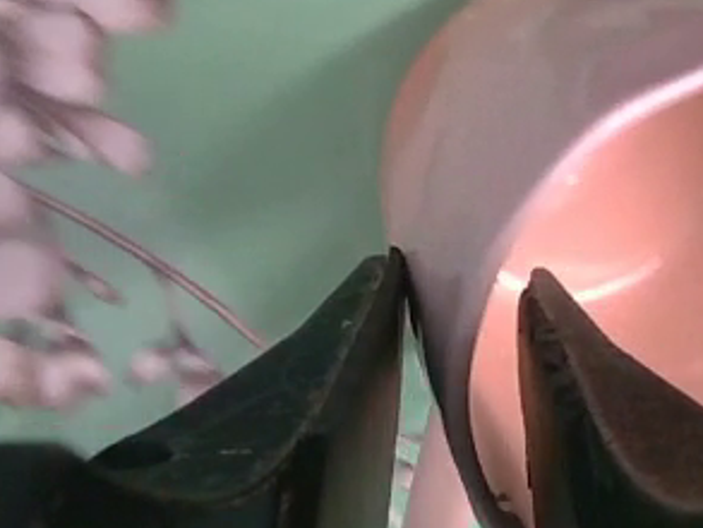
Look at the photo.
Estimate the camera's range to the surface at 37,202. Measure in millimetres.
~194 mm.

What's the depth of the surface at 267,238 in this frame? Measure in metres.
~0.202 m.

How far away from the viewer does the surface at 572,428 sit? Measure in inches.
~3.3 in.

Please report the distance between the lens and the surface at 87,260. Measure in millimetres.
~201 mm.

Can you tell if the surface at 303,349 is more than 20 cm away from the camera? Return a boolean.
False

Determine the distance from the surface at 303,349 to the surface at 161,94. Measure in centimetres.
~9.6 cm.

